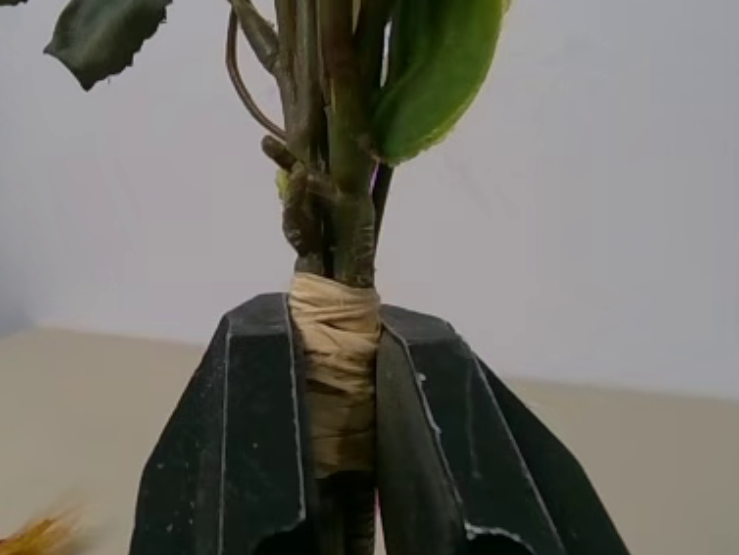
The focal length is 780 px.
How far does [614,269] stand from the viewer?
0.64m

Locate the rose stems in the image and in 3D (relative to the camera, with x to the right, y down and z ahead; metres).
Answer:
(336, 171), at (-0.004, -0.013, 0.092)

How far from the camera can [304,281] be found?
0.09 meters

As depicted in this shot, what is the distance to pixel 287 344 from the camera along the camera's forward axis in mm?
80

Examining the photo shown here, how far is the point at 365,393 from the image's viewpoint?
0.09 m

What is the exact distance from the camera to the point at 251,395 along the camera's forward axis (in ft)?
0.23

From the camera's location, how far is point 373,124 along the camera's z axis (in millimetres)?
92

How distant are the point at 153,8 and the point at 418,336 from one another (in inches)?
2.52

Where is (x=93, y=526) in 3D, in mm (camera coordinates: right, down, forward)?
(-174, 158, 475)

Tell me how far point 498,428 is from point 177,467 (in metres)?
0.03

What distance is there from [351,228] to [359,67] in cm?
1.9

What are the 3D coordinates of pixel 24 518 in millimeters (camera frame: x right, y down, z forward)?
(-226, 159, 487)

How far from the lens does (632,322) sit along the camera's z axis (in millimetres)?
641

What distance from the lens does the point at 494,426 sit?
0.234 feet
